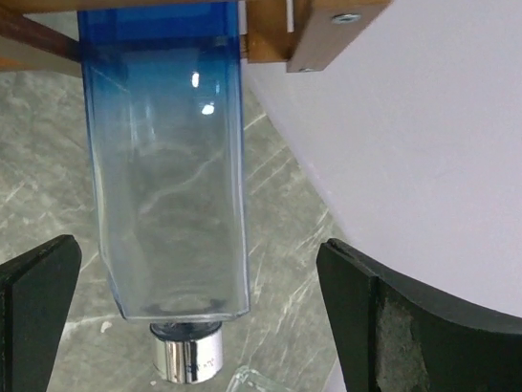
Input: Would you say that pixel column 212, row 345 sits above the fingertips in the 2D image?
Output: no
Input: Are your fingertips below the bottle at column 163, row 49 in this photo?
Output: yes
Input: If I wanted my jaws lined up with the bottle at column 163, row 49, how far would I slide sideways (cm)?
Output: 1.3 to the left
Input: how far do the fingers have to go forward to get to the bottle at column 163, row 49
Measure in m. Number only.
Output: 0.052
